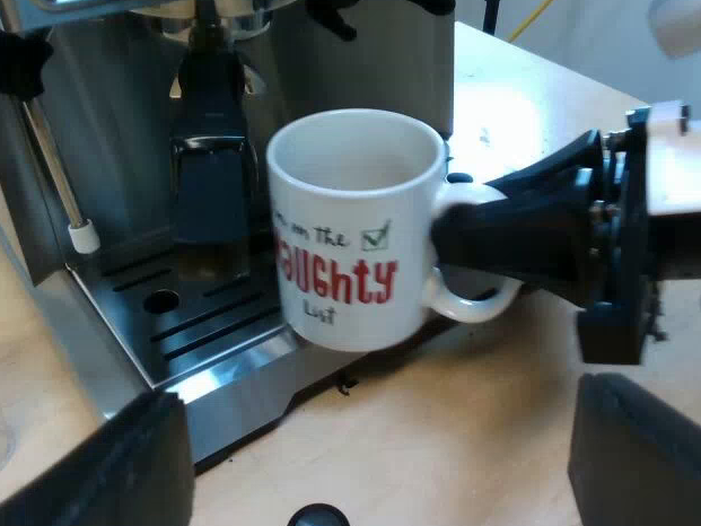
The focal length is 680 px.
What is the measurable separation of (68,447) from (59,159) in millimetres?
148

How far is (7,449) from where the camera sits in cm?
35.0

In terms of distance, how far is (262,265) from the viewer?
0.393m

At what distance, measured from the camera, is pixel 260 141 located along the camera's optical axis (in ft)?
1.367

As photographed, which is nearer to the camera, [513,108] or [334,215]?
[334,215]

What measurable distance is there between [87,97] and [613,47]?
4.344 ft

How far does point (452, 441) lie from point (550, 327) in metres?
0.118

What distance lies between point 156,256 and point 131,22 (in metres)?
0.129

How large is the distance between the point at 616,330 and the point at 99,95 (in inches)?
10.30

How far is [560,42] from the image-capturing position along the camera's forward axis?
1.495 m

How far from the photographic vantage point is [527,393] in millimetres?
397

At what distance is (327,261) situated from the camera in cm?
30.1

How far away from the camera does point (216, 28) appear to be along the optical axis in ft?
0.923

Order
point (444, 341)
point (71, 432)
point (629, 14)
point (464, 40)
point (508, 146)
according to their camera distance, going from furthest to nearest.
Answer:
point (629, 14)
point (464, 40)
point (508, 146)
point (444, 341)
point (71, 432)

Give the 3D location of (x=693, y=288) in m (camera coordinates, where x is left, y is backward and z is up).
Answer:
(-0.239, -0.477, -0.018)

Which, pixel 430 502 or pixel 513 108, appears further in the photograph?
pixel 513 108

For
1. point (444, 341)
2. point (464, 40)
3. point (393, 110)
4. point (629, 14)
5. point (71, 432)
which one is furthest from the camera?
point (629, 14)

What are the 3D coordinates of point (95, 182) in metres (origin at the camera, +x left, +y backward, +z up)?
(0.133, -0.362, 0.042)

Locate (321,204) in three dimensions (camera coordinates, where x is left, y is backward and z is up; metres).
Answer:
(0.012, -0.282, 0.024)

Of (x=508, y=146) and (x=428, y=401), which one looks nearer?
(x=428, y=401)

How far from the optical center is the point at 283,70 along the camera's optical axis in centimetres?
40.2

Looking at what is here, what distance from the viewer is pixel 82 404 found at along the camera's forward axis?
381 millimetres
